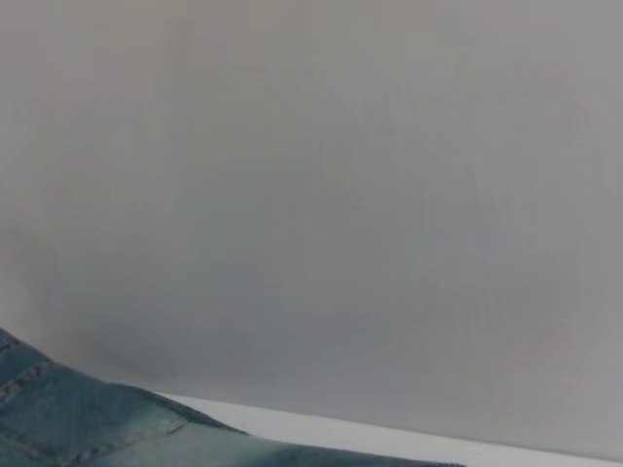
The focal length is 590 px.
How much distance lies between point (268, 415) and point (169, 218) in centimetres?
17.9

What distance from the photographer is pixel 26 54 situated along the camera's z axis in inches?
16.83

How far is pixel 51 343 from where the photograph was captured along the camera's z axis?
1.852ft

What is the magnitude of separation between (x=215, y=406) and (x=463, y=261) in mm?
261

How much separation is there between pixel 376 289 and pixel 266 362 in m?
0.122

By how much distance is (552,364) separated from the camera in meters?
0.370

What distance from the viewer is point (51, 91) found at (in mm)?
433

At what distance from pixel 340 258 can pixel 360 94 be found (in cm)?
11.0

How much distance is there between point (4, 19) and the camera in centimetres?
42.2

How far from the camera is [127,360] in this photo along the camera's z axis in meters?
0.530

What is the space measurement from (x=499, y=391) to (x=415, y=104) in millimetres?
197

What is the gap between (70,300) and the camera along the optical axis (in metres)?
0.524

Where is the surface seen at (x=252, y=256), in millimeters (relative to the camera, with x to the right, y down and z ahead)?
(-47, 15, 423)

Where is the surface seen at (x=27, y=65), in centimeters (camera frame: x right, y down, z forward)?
(-21.0, -12.3, 43.1)

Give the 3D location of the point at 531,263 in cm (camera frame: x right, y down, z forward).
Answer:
(12.5, 1.6, 34.9)

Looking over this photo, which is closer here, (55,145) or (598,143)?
(598,143)

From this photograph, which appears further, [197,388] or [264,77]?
[197,388]

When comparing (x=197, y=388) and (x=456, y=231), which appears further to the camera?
(x=197, y=388)

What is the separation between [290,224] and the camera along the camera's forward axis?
0.400m

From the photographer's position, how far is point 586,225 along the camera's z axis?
0.329 m

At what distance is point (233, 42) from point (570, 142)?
8.05 inches
